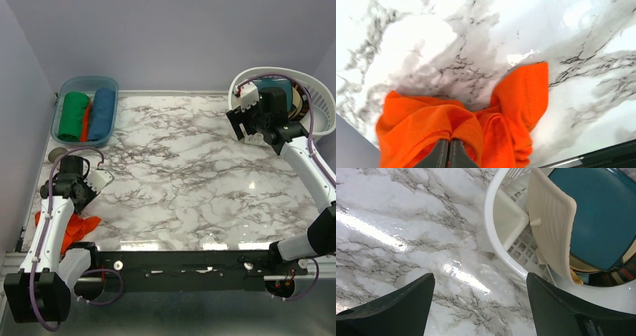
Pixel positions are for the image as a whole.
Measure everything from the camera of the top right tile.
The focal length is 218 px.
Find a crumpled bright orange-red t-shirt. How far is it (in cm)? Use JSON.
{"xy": [514, 116], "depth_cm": 19.4}
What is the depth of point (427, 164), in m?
0.094
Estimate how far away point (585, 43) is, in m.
0.165
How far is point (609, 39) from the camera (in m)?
0.159
